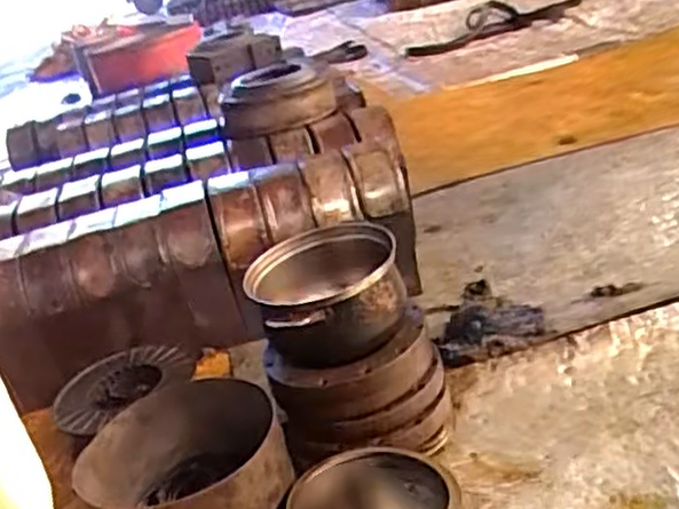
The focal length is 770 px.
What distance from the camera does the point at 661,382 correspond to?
109.7 cm

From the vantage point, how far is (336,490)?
97.9 centimetres

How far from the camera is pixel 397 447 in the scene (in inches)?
39.36

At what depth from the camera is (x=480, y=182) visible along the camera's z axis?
191.7 cm

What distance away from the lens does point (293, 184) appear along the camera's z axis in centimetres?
141.3

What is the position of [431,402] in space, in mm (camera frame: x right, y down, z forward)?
(124, 200, 1033)

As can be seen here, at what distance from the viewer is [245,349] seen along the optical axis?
137.4 cm

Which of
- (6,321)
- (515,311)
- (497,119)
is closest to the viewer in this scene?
(515,311)

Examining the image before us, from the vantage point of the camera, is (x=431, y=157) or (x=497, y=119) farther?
(x=497, y=119)

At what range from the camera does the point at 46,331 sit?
1440 mm

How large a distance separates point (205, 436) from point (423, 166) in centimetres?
136.2

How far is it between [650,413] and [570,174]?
0.96 metres

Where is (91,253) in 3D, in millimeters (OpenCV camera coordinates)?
(-455, -2, 1403)

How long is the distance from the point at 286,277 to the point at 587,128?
1638 millimetres

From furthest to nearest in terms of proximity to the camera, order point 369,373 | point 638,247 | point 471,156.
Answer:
point 471,156, point 638,247, point 369,373

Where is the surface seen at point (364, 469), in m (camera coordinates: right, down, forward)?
(0.033, 0.280, 0.987)

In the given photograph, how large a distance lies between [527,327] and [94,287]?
2.479 feet

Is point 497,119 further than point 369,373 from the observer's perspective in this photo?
Yes

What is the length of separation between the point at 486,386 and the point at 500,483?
194 mm

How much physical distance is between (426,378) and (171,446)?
0.37 meters

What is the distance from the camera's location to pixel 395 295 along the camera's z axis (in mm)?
1043

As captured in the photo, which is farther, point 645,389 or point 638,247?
point 638,247

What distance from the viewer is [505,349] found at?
1182 millimetres
